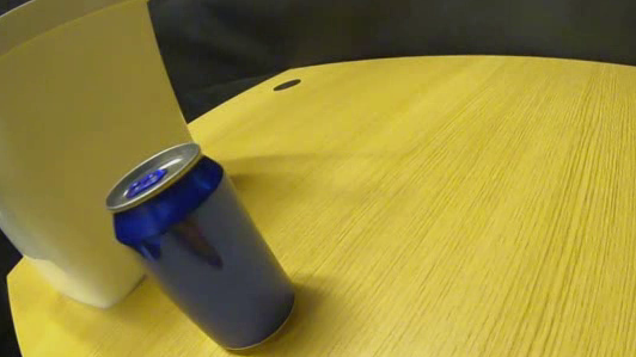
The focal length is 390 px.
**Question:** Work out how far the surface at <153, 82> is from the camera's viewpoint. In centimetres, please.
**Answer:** 32

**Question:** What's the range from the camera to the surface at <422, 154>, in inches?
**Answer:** 14

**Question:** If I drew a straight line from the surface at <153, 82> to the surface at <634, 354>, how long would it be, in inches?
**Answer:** 16

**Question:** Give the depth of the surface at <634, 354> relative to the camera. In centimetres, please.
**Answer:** 12

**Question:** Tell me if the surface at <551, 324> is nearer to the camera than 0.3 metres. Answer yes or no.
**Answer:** Yes

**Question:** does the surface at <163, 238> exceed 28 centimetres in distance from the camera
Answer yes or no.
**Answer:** No

